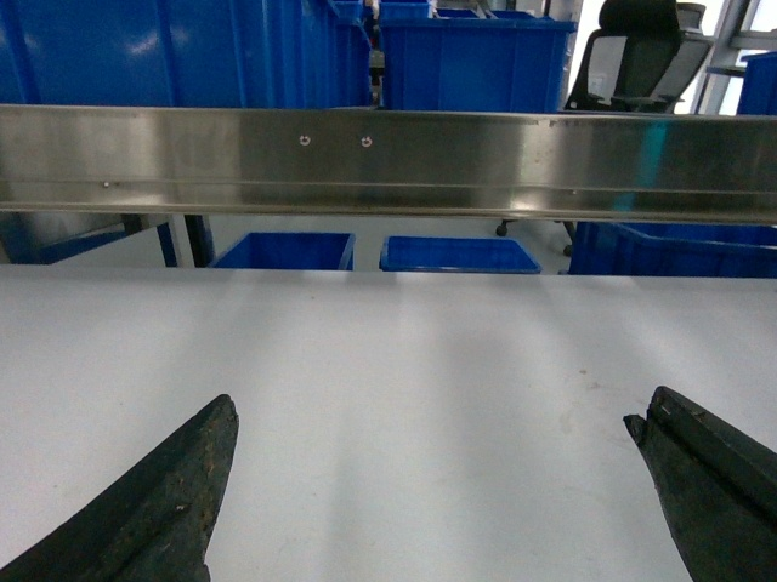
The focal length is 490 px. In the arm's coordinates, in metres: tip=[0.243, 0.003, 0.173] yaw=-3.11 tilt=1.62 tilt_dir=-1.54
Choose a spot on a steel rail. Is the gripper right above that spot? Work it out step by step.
Steel rail: pixel (389, 164)
Going straight down, the gripper lands: below the picture
Error right in the picture ≈ -0.016 m
Error up in the picture ≈ 0.394 m
Picture right, in the arm's axes = (cos(yaw), sin(yaw)) = (cos(-3.11), sin(-3.11)) = (-1.000, -0.032)
Picture up, in the arm's axes = (-sin(yaw), cos(yaw)) = (0.032, -1.000)
Move = error right × picture right + error up × picture up = -0.016 × (-1.000, -0.032) + 0.394 × (0.032, -1.000) = (0.029, -0.393) m
Target = tip + move = (0.243, 0.003) + (0.029, -0.393) = (0.272, -0.390) m
Length of the move = √(0.029² + (-0.393)²) = 0.394 m
Lined up (within 0.02 m)? 0.394 ≥ 0.02, so no
